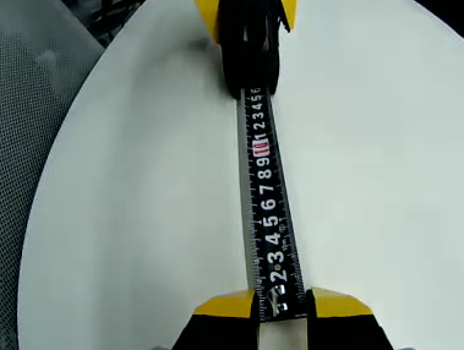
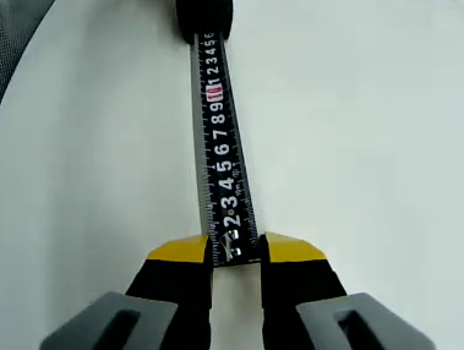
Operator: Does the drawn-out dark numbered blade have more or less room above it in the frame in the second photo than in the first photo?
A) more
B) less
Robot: B
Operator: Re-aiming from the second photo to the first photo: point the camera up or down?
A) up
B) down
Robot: A
